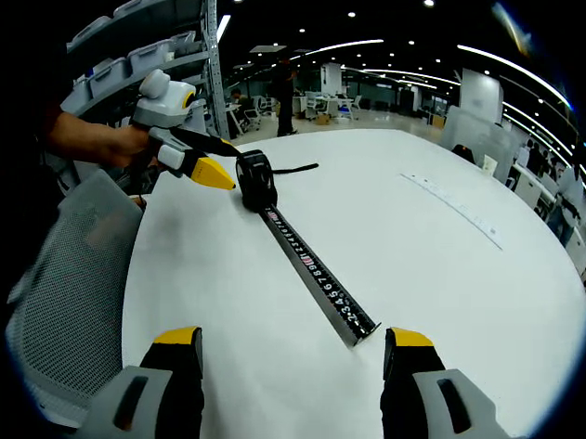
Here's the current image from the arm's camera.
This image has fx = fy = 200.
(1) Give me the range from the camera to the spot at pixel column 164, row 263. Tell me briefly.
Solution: 22.7 centimetres.
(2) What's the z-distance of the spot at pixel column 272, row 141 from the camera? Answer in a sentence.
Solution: I'd estimate 63.1 centimetres.
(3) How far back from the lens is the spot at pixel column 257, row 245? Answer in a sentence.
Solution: It's 24.6 centimetres away.
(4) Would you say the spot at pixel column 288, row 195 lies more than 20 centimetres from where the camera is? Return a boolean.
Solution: True
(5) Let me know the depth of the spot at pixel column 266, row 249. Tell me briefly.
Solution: 23.9 centimetres, roughly.
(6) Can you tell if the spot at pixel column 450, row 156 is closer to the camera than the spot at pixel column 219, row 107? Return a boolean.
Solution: True
